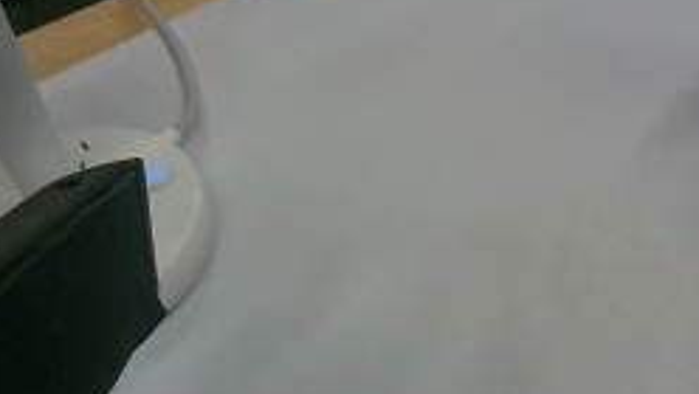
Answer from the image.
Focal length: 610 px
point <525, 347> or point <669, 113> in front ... point <525, 347>
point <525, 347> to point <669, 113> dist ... 19.3 cm
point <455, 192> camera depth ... 30.6 cm
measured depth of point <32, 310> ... 6.8 cm
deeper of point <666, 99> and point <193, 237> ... point <666, 99>
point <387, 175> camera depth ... 31.6 cm
